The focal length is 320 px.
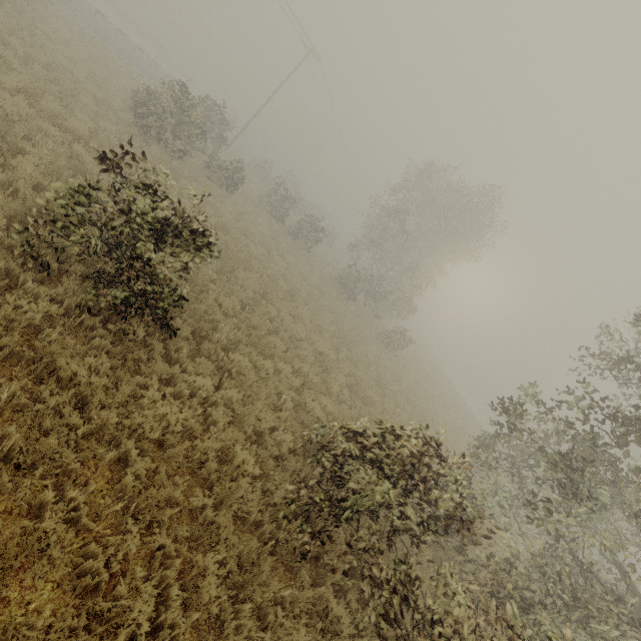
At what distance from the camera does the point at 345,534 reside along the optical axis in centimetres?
671

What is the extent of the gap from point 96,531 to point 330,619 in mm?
3696

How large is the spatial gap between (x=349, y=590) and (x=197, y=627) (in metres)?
2.89

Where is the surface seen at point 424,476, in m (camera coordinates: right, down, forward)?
(1.74, 2.62, 5.39)

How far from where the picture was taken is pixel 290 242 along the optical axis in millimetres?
23719

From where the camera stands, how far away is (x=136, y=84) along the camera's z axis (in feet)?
69.3

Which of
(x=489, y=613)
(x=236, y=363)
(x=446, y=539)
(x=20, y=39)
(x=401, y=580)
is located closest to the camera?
(x=489, y=613)

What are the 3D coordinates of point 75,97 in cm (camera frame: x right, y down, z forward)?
(-879, -800, 1151)

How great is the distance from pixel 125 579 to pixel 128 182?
17.3 ft

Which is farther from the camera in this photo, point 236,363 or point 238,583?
point 236,363

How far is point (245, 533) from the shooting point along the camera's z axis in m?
5.25

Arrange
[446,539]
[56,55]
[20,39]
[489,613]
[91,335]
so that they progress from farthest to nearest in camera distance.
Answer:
1. [56,55]
2. [20,39]
3. [446,539]
4. [91,335]
5. [489,613]

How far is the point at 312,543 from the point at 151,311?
4.73 m

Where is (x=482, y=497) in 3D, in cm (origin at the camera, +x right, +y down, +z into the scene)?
(478, 522, 947)

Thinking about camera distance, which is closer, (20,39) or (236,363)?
(236,363)

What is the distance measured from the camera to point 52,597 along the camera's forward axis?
3170 mm

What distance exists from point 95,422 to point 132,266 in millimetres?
2253

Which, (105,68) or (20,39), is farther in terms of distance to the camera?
(105,68)

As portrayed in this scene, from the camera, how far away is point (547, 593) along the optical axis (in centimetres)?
664

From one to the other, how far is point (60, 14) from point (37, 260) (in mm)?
23695

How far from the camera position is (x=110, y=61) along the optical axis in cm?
1941

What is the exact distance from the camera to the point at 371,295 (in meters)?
26.7

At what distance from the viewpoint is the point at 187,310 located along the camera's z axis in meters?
7.77
